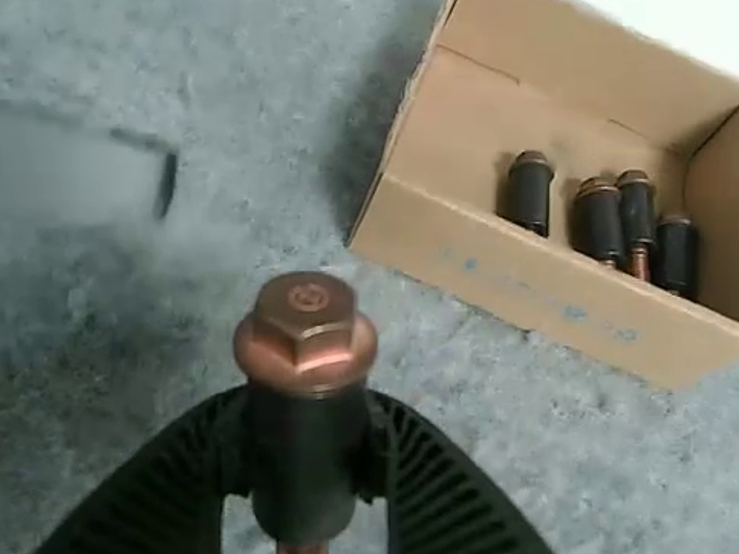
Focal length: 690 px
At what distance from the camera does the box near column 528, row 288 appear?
10.3 in from the camera.
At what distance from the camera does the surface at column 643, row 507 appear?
10.3 in from the camera.
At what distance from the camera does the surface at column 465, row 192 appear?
12.5 in from the camera.
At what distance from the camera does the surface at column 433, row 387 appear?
10.3 in from the camera.
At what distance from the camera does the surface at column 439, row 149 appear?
12.9 in from the camera.
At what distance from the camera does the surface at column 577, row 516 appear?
9.9 in from the camera.
